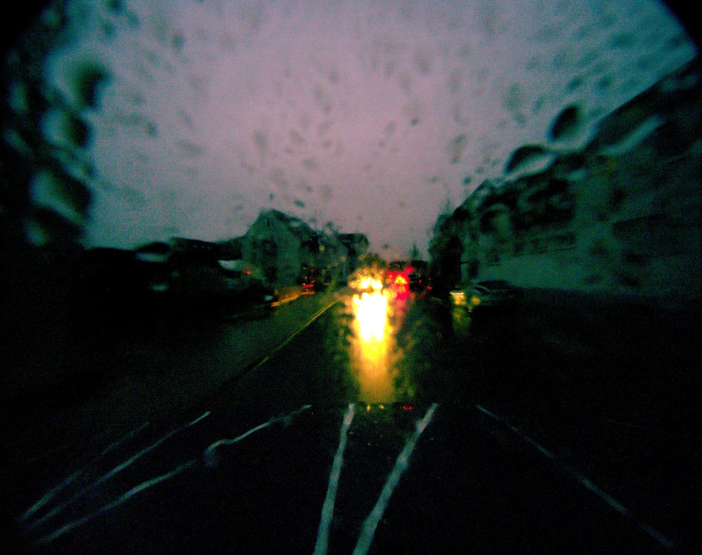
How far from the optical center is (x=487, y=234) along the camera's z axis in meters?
19.1

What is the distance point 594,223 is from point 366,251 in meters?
54.8

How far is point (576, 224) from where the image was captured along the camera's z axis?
36.1 feet

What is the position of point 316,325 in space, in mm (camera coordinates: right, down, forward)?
(-1336, 1659, 9154)

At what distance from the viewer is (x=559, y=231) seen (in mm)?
11944

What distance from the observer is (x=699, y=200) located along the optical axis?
22.7ft

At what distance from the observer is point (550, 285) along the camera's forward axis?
41.5 ft

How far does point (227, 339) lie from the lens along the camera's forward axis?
6.76 meters

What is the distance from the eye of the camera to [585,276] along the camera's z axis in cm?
1053

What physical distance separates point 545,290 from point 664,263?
5358mm

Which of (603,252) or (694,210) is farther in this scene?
(603,252)

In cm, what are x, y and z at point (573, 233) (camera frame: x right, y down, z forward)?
(1009, -214, 1125)

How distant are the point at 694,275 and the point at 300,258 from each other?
36282mm

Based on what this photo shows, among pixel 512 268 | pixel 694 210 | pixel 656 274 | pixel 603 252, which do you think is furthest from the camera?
pixel 512 268

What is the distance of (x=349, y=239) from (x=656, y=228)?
178 feet

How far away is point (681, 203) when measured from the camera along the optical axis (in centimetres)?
732

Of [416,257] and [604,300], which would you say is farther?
[416,257]

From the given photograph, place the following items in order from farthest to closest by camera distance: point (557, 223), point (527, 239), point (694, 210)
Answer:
1. point (527, 239)
2. point (557, 223)
3. point (694, 210)

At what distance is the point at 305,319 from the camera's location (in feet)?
33.4

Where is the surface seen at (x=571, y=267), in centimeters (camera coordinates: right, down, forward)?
(1002, -58, 1126)

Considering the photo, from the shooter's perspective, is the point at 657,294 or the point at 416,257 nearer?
the point at 657,294

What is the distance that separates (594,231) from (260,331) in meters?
13.5

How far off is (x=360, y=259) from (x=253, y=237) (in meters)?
26.1
